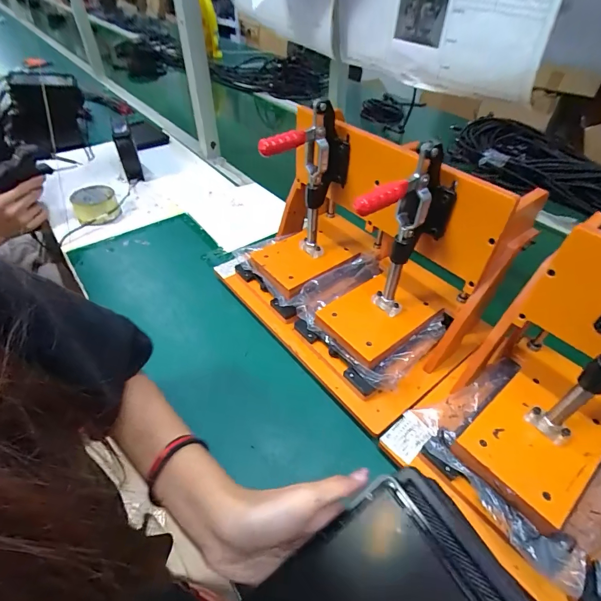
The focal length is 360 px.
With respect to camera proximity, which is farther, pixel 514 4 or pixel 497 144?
pixel 497 144

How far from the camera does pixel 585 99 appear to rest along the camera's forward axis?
6.001 feet

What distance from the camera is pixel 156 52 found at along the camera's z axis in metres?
1.915

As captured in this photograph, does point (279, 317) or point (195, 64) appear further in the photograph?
point (195, 64)

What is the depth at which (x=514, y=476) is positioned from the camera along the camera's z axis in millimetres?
344

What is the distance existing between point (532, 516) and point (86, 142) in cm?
127.9

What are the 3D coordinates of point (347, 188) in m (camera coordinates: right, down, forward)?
(0.067, -0.157, 0.506)

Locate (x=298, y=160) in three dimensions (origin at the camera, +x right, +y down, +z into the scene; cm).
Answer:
(-0.3, -21.1, 54.3)

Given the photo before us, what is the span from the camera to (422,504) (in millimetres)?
257

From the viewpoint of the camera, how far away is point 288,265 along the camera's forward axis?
0.553 metres

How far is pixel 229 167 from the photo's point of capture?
0.950 metres

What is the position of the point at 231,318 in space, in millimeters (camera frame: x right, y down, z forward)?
(-112, 30, 584)

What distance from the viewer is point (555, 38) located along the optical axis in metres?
0.655

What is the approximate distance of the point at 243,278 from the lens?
590mm

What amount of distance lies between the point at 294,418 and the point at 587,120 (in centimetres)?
244.3

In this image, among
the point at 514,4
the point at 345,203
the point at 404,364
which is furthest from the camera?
the point at 345,203

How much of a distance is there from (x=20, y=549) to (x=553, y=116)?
2.636m

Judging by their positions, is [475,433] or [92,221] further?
[92,221]

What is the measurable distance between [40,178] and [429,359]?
0.760 meters

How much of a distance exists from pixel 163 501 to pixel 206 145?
92.8 cm

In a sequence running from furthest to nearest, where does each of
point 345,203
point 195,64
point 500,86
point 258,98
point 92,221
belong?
point 258,98, point 195,64, point 92,221, point 345,203, point 500,86

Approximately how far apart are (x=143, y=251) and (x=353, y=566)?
617 mm

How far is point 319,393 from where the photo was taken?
1.532ft
